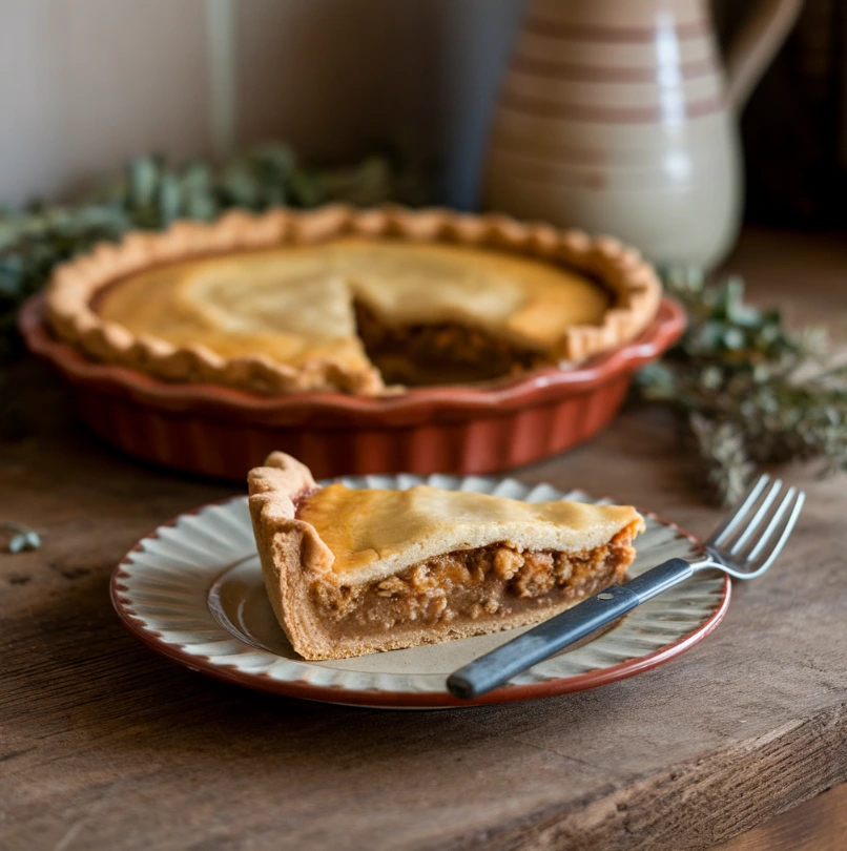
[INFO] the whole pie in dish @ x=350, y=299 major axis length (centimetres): 27.5
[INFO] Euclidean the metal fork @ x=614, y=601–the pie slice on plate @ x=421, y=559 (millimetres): 62
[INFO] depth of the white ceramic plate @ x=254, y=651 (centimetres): 56.0
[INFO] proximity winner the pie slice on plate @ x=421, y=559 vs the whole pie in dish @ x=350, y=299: pie slice on plate
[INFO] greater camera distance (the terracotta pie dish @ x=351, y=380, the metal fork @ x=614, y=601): terracotta pie dish
